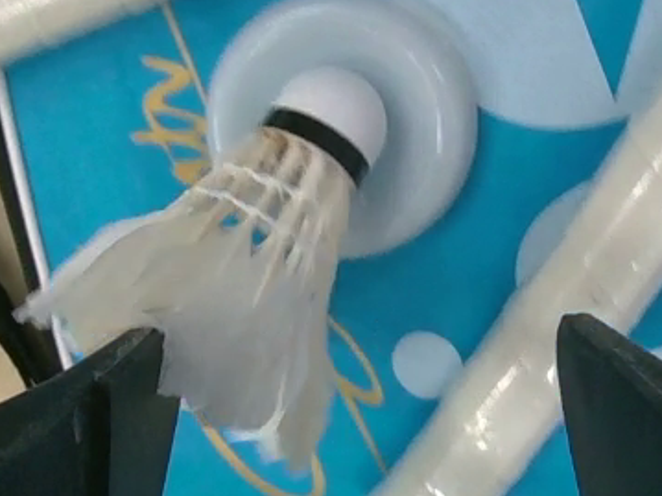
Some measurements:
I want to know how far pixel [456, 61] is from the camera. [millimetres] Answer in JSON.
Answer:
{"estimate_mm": 184}
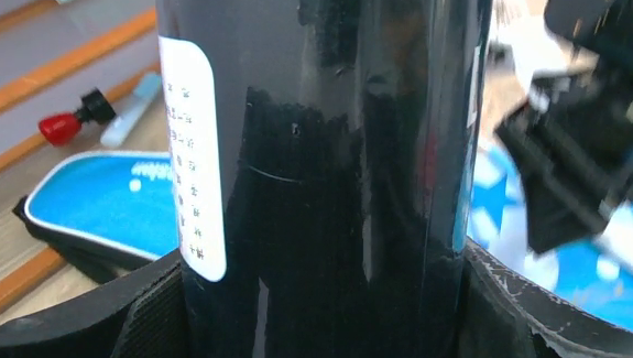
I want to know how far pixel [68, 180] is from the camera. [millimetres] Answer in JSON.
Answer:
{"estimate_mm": 492}
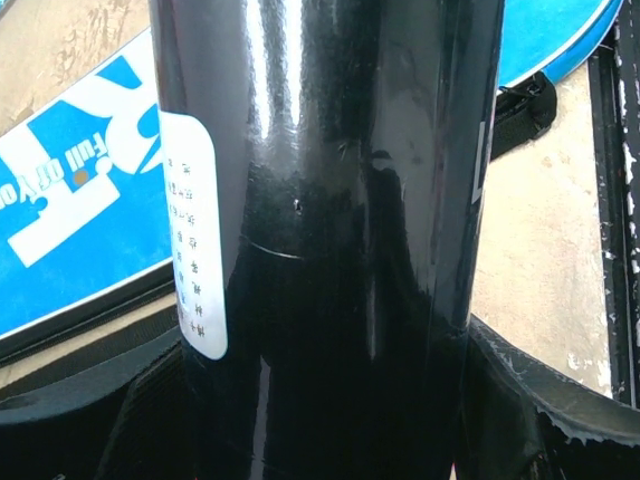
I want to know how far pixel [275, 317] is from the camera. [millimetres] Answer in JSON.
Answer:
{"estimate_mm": 80}
